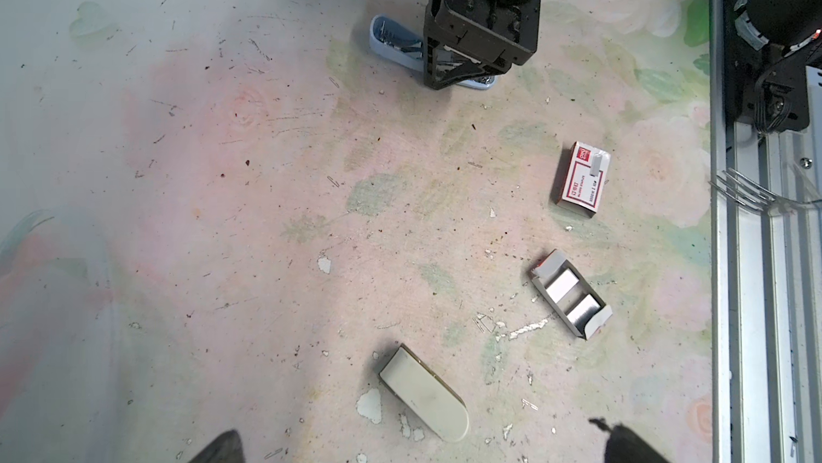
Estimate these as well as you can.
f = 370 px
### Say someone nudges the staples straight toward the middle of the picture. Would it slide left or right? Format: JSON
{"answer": "left"}

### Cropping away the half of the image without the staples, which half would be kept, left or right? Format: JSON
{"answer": "right"}

